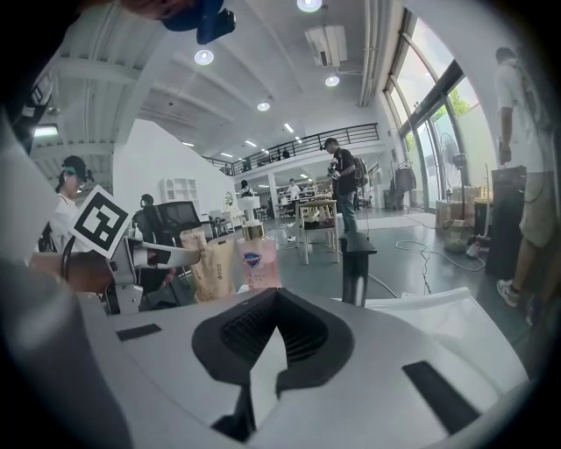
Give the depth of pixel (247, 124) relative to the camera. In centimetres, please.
594.8 cm
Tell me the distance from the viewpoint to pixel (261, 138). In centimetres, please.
686.7 cm
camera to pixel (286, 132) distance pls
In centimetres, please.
654.6 cm
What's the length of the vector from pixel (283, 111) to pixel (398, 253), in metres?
7.094 m
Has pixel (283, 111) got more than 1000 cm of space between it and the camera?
no
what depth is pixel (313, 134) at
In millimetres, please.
5121 mm
